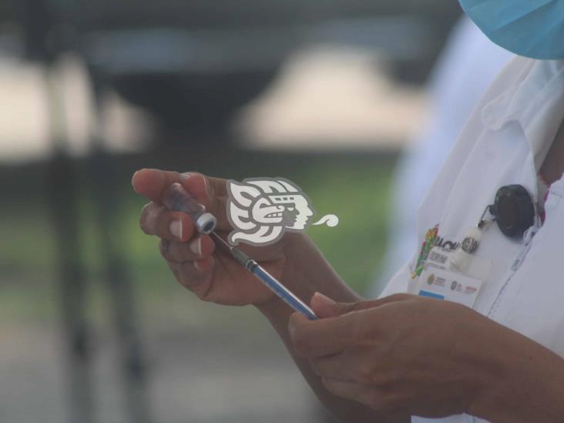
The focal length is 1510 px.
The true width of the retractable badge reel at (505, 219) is 29mm.
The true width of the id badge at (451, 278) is 46mm.
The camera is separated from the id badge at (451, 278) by 1048mm.
